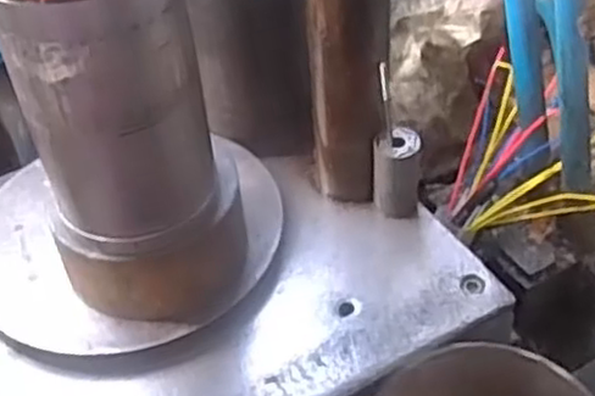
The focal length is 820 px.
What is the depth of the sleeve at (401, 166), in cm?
69.7
